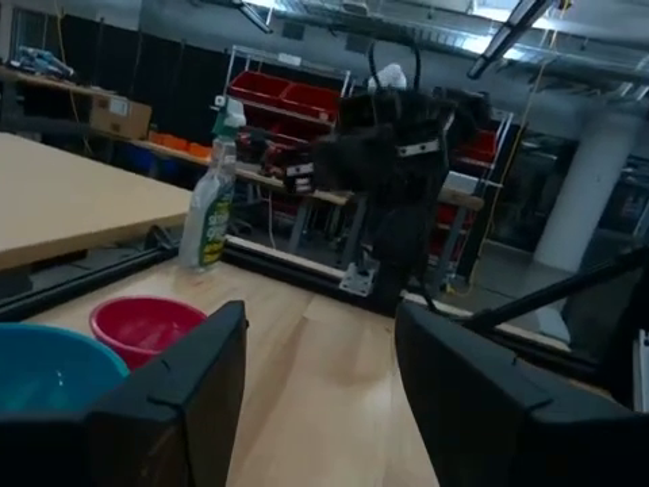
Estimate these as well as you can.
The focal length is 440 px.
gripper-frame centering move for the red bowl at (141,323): left by 16.3 centimeters, then down by 17.0 centimeters
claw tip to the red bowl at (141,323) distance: 37.8 centimeters
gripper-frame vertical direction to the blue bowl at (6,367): down
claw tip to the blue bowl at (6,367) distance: 31.4 centimeters
